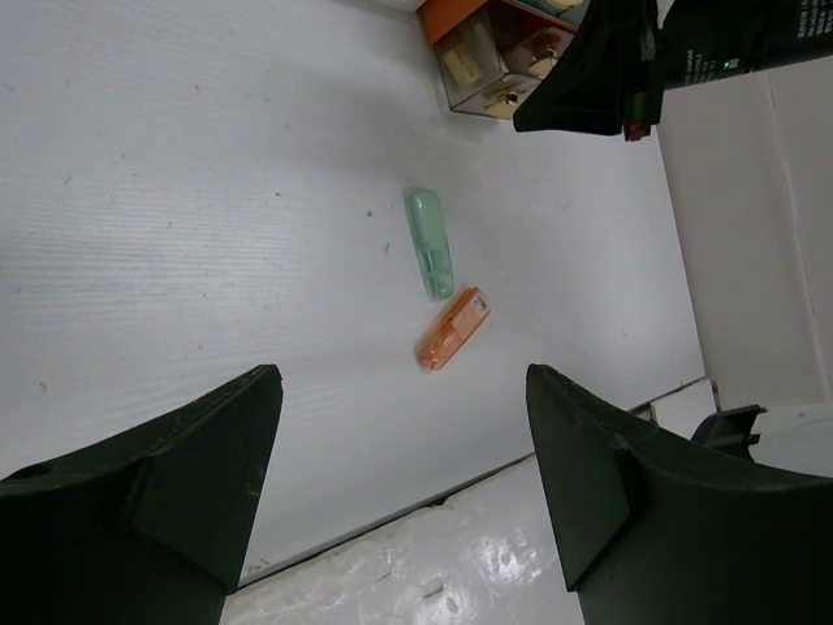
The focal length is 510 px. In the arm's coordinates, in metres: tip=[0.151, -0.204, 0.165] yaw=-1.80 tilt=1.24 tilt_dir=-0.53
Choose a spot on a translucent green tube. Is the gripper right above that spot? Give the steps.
Translucent green tube: at (430, 242)
Where the gripper would land: (209, 406)
Offset right in the image ≈ 0.149 m
Offset up in the image ≈ 0.127 m
Image right, in the arm's axes = (cos(yaw), sin(yaw)) = (cos(-1.80), sin(-1.80)) = (-0.227, -0.974)
Image up, in the arm's axes = (-sin(yaw), cos(yaw)) = (0.974, -0.227)
Move = offset right × image right + offset up × image up = 0.149 × (-0.227, -0.974) + 0.127 × (0.974, -0.227) = (0.090, -0.174) m
Target = tip + move = (0.151, -0.204) + (0.090, -0.174) = (0.241, -0.378) m
Distance to move = √(0.090² + (-0.174)²) = 0.196 m
Lined up (within 0.02 m)? 0.196 ≥ 0.02, so no
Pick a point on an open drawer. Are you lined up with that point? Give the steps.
Open drawer: at (488, 65)
Where the gripper would land: (209, 406)
Offset right in the image ≈ 0.177 m
Offset up in the image ≈ 0.272 m
Image right, in the arm's axes = (cos(yaw), sin(yaw)) = (cos(-1.80), sin(-1.80)) = (-0.227, -0.974)
Image up, in the arm's axes = (-sin(yaw), cos(yaw)) = (0.974, -0.227)
Move = offset right × image right + offset up × image up = 0.177 × (-0.227, -0.974) + 0.272 × (0.974, -0.227) = (0.225, -0.234) m
Target = tip + move = (0.151, -0.204) + (0.225, -0.234) = (0.376, -0.438) m
Distance to move = √(0.225² + (-0.234)²) = 0.325 m
Lined up (within 0.02 m)? 0.325 ≥ 0.02, so no
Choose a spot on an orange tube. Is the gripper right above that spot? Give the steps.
Orange tube: at (452, 328)
Where the gripper would land: (209, 406)
Offset right in the image ≈ 0.172 m
Offset up in the image ≈ 0.064 m
Image right, in the arm's axes = (cos(yaw), sin(yaw)) = (cos(-1.80), sin(-1.80)) = (-0.227, -0.974)
Image up, in the arm's axes = (-sin(yaw), cos(yaw)) = (0.974, -0.227)
Move = offset right × image right + offset up × image up = 0.172 × (-0.227, -0.974) + 0.064 × (0.974, -0.227) = (0.023, -0.182) m
Target = tip + move = (0.151, -0.204) + (0.023, -0.182) = (0.174, -0.386) m
Distance to move = √(0.023² + (-0.182)²) = 0.183 m
Lined up (within 0.02 m)? 0.183 ≥ 0.02, so no
